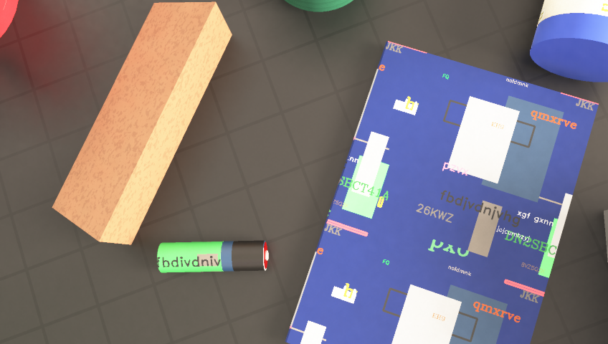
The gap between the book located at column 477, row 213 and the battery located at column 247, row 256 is 2.5 cm.
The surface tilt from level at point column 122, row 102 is 41 deg.
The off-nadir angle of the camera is 10 deg.
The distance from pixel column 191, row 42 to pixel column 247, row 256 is 13.0 cm.
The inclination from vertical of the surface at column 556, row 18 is 35 deg.
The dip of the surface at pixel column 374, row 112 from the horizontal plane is 0 deg.
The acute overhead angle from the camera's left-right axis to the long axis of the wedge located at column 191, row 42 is 66 deg.
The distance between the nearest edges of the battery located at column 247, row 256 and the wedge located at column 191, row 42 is 2.0 cm.
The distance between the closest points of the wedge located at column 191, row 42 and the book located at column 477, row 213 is 9.9 cm.
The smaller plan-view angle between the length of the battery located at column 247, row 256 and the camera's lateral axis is 1 deg.
